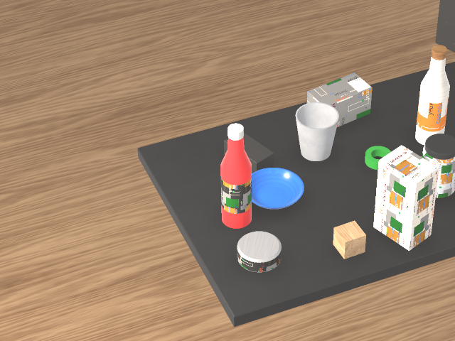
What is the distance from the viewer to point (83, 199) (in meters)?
3.585

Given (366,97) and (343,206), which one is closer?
(343,206)

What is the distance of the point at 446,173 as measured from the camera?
8.480 feet

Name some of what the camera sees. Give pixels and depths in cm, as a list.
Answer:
- bottle [236,181]: 249.4 cm

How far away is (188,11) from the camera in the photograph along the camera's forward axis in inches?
168.15

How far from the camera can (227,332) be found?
3212 millimetres

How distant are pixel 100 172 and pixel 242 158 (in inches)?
49.38

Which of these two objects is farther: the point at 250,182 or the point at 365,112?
the point at 365,112

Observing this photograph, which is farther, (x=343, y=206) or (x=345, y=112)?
(x=345, y=112)

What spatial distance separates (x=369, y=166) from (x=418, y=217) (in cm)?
25.9

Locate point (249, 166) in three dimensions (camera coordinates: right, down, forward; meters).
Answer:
(0.041, -0.007, 2.494)

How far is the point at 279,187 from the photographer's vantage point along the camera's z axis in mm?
2660

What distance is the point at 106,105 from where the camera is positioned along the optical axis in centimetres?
390.1

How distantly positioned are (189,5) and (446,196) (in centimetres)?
186.4

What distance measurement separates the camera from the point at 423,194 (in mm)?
2445

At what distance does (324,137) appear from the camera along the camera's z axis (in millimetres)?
2673

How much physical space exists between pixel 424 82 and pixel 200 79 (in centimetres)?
141.0

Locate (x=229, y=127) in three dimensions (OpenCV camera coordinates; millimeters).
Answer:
(3, -81, 2448)
